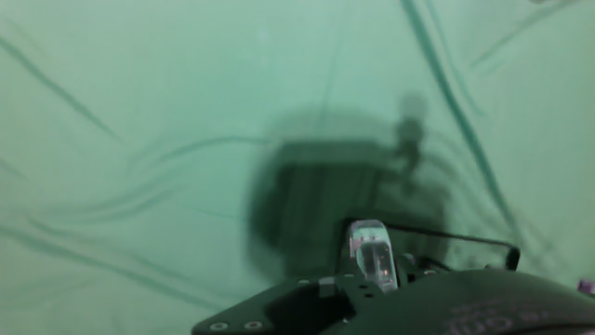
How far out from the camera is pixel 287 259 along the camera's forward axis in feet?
1.518

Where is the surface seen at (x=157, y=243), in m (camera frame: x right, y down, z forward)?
(-0.155, 0.079, 0.447)

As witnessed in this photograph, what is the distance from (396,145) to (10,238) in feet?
1.353

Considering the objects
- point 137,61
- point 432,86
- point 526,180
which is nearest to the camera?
point 137,61

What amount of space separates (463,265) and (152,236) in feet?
1.136

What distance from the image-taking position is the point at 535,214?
47.6cm

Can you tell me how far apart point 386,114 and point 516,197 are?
0.581 feet

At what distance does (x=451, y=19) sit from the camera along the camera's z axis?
16.61 inches

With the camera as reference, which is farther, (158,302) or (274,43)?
(158,302)

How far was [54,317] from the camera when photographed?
45.3 cm

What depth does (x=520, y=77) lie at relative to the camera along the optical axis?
440 mm

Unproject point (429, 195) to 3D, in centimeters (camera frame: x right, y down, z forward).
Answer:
(13.9, 2.9, 46.1)

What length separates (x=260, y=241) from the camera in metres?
0.456

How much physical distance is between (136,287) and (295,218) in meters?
0.186

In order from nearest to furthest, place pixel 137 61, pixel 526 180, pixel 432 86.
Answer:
pixel 137 61
pixel 432 86
pixel 526 180

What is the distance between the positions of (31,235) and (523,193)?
0.528m

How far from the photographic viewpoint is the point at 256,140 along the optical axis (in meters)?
0.434

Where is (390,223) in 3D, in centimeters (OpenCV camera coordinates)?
(9.6, 6.0, 46.4)

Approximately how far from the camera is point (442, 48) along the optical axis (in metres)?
0.428

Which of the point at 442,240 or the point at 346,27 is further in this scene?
the point at 442,240

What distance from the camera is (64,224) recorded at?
1.430 feet

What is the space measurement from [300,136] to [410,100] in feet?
0.393
